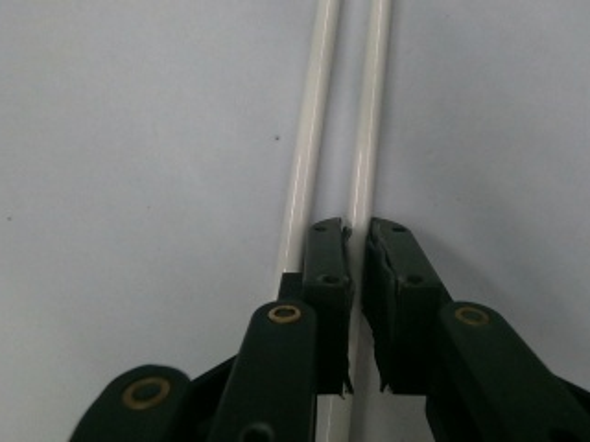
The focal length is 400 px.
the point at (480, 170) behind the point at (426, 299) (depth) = 3.7cm
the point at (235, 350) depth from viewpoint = 11.1cm
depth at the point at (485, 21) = 10.5cm
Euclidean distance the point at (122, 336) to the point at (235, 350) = 3.2cm
